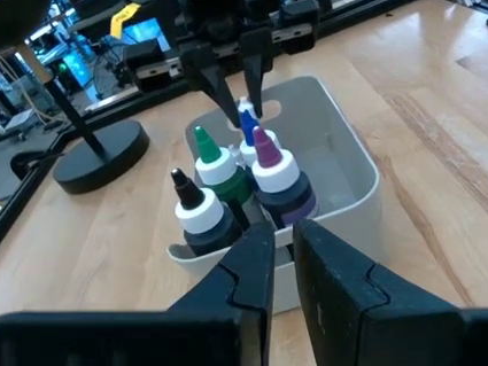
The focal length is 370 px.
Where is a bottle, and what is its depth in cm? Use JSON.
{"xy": [212, 230], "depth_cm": 24.0}
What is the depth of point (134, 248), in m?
0.394
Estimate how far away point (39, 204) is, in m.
0.570
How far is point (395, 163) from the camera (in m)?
0.347
